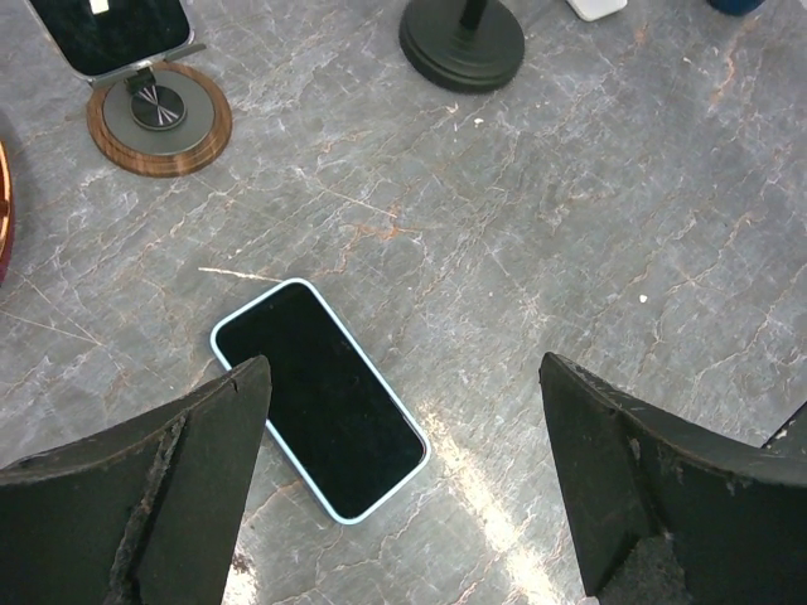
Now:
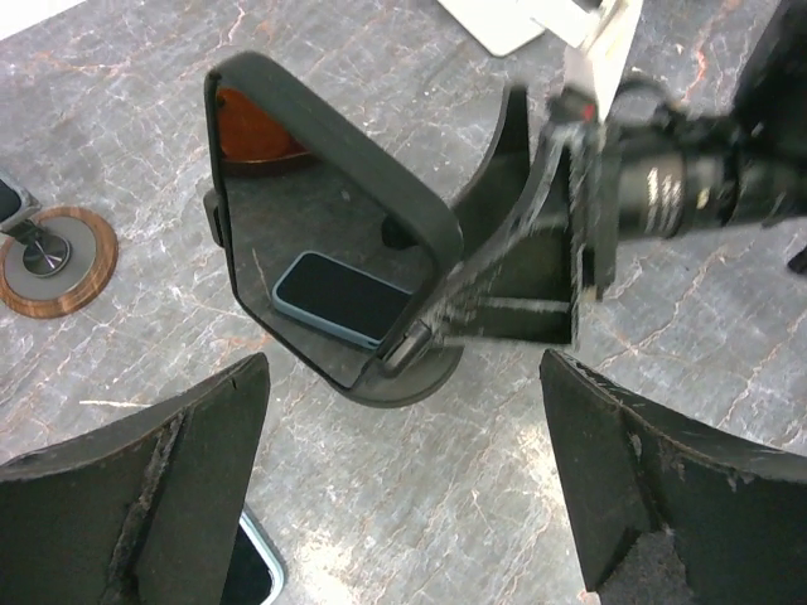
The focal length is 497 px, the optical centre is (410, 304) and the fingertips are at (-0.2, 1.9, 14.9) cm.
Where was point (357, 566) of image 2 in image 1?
[489, 440]
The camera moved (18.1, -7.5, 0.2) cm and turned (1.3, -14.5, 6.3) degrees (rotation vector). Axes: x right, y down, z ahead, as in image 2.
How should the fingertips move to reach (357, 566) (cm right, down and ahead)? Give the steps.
In image 1: (489, 440)
Lens distortion: small
Corrected for the turn = (489, 440) rotated by (-1.3, 14.5, -6.3) degrees = (644, 446)
Parallax in x = 644 − 357 = 287 px
Pixels from centre = 644 − 410 = 234 px
Depth = (focal length × move right − pixels from centre × move ahead) ÷ parallax = (497 × 18.1 − 234 × 0.2) ÷ 287 = (8995.7 − 46.8) ÷ 287 = 8948.9 ÷ 287 = 31.2 cm
Right of the camera ≈ -3.4 cm
Down from the camera ≈ 16.6 cm
From the fingertips = (right, down, depth) − fingertips = (-3.4, 16.6, 31.2) − (-0.2, 1.9, 14.9) = (-3.2, 14.7, 16.3) cm
Would the fingertips close on that exact spot? no
